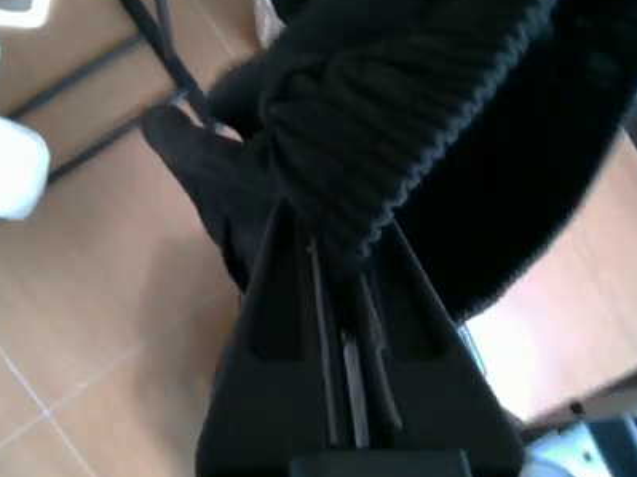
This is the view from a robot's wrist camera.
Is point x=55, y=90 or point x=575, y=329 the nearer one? point x=55, y=90
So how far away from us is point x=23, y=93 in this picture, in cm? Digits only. 113.4
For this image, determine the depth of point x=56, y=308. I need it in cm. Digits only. 116.2
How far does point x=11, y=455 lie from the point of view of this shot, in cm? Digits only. 112.0
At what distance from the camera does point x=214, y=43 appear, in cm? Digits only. 123.1
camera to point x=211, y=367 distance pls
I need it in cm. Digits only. 122.9
